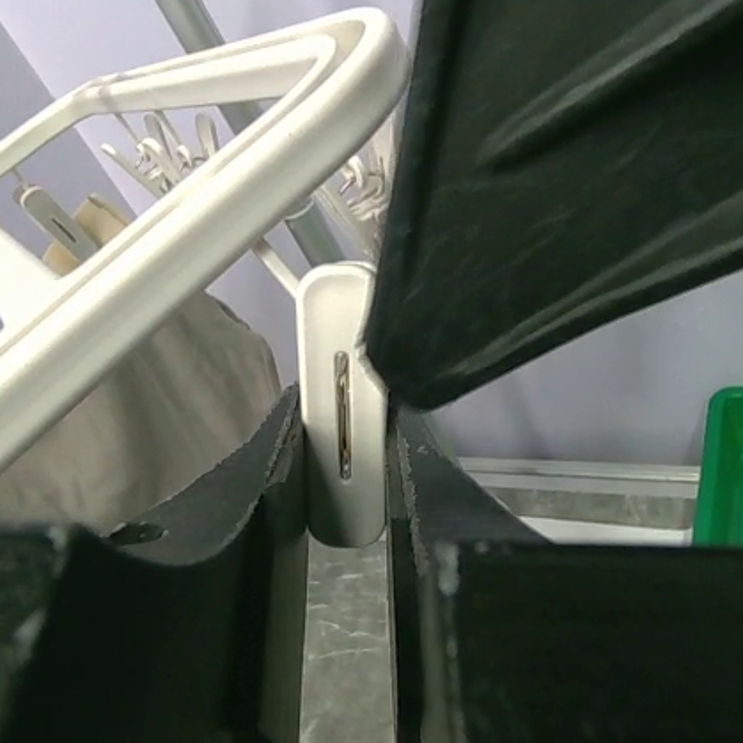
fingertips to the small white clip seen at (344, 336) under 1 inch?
No
